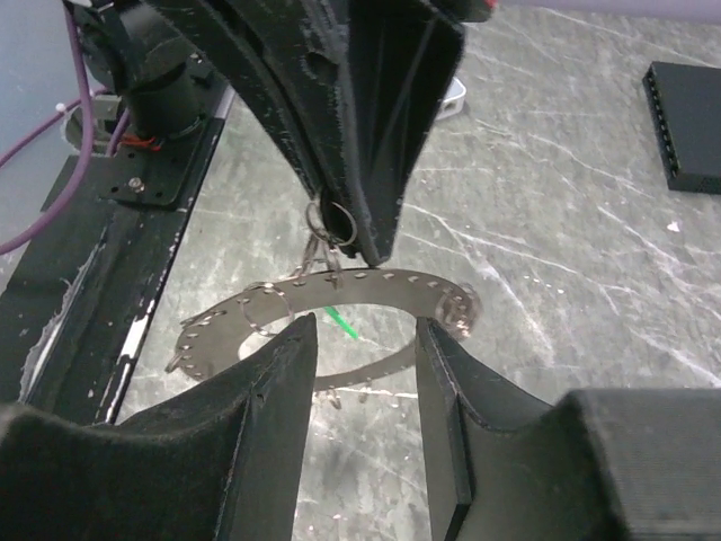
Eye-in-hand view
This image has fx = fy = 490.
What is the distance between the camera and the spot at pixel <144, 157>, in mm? 460 mm.
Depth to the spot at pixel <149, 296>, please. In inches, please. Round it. 16 in.
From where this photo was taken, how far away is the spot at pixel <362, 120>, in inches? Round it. 5 in.
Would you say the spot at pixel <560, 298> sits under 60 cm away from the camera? Yep.
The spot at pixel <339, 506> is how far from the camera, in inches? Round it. 13 in.
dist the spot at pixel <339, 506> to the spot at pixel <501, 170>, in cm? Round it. 32 cm.
